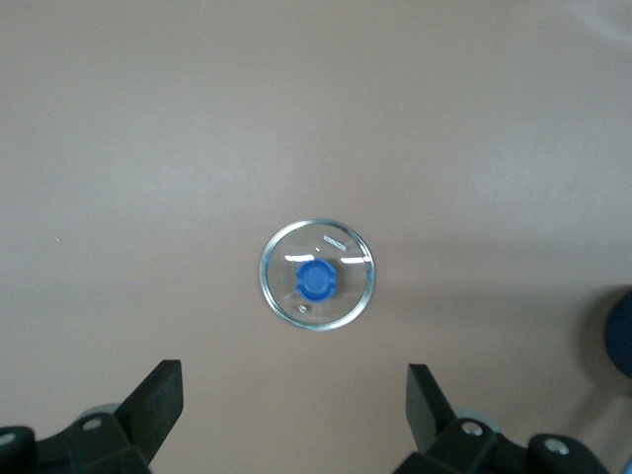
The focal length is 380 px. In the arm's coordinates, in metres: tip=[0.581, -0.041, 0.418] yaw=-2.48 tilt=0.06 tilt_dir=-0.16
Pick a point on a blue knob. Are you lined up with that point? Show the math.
Blue knob: at (317, 283)
Going straight down, the gripper lands at: (322, 273)
Error right in the picture ≈ -0.007 m
Error up in the picture ≈ -0.014 m
Picture right, in the arm's axes = (cos(yaw), sin(yaw)) = (cos(-2.48), sin(-2.48)) = (-0.789, -0.614)
Picture up, in the arm's axes = (-sin(yaw), cos(yaw)) = (0.614, -0.789)
Move = error right * picture right + error up * picture up = -0.007 * (-0.789, -0.614) + (-0.014) * (0.614, -0.789) = (-0.003, 0.015) m
Target = tip + move = (0.581, -0.041) + (-0.003, 0.015) = (0.578, -0.026) m
Length of the move = sqrt((-0.003)^2 + 0.015^2) = 0.015 m
Lined up (within 0.02 m)? 0.015 < 0.02, so yes
